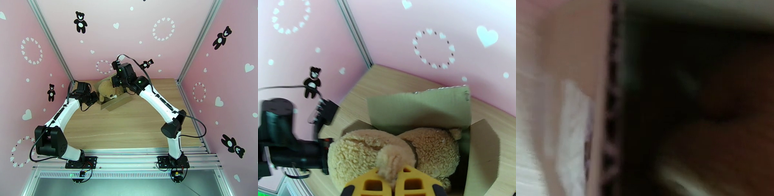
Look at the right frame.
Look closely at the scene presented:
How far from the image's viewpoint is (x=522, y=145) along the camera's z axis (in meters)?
0.241

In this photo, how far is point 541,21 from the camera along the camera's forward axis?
0.784ft

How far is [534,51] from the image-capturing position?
238 mm

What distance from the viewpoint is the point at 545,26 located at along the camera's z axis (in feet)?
0.793
